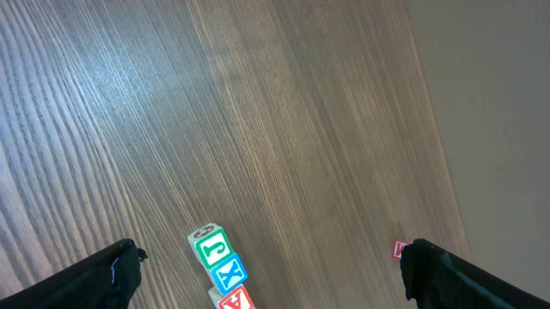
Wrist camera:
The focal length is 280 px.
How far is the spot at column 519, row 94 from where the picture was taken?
It's roughly 394 millimeters from the lens.

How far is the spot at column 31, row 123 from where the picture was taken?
It's roughly 221 millimeters from the lens.

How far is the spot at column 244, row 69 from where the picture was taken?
It's roughly 317 millimeters from the lens.

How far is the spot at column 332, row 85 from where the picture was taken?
It's roughly 383 millimeters from the lens.

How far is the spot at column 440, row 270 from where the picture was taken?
It's roughly 78 millimeters from the lens.

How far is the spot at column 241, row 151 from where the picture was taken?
It's roughly 310 millimeters from the lens.

